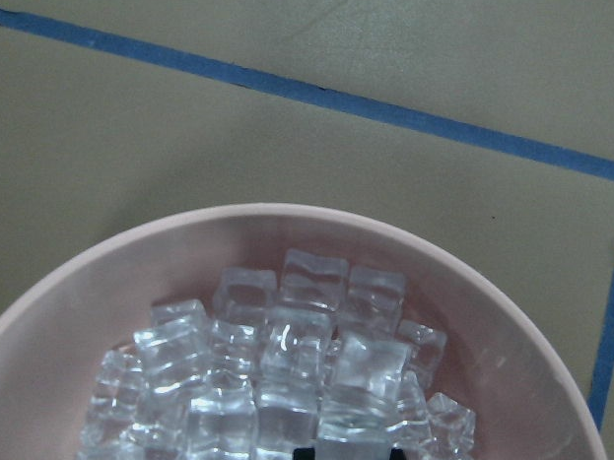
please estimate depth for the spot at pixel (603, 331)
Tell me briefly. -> Depth: 9.1 inches.
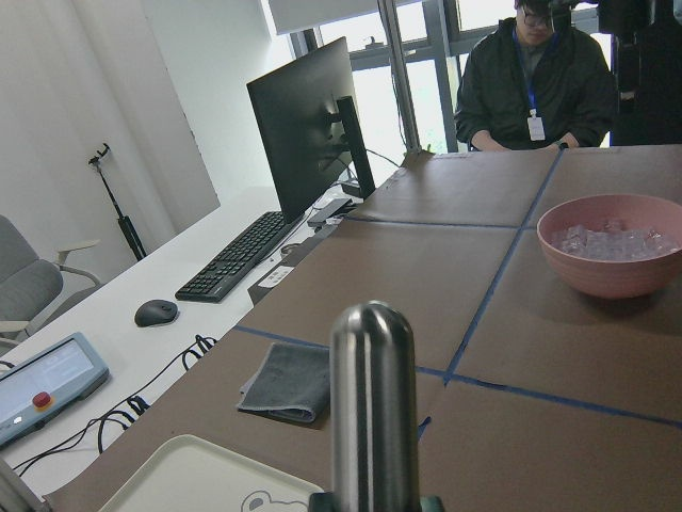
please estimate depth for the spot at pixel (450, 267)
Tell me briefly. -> Depth: 34.5 inches.
